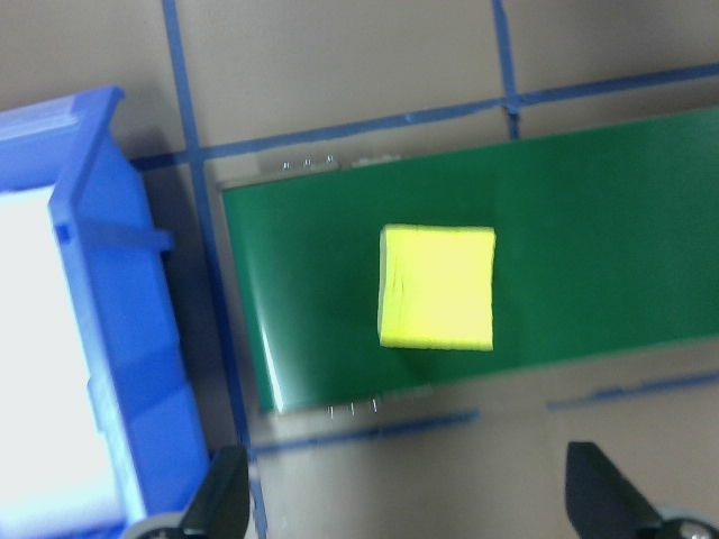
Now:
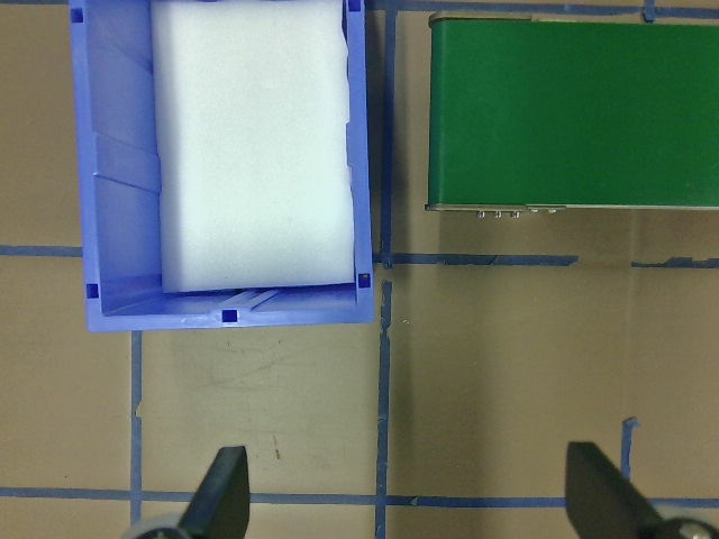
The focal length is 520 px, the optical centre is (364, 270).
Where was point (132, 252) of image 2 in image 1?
out of view
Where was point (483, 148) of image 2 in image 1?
[308, 336]
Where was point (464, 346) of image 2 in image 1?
out of view
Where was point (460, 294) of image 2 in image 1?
[345, 479]
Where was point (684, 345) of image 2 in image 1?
hidden
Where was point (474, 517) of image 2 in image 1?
out of view
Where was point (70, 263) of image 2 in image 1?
out of view
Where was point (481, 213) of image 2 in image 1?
hidden
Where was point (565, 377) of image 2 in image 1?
out of view
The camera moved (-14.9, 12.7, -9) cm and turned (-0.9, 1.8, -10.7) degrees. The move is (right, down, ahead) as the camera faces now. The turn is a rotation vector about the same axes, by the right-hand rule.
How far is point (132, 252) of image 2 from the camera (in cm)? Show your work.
Same point in image 1: out of view, so can't triangulate
Depth: about 41.2 cm
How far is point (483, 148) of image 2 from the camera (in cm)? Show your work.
Same point in image 1: (308, 336)
Lens distortion: small
Without the rotation = (308, 336) rotated by (0.9, -1.8, 10.7) degrees = (281, 315)
Parallax in x = 281 - 483 = -202 px
Pixels from centre = 281 - 364 = -83 px
Depth = (focal length * move right - pixels from centre * move ahead) / parallax = (520 * (-14.9) - (-83) * (-9)) / (-202) = (-7748 - 747) / (-202) = -8495 / (-202) = 42.1 cm
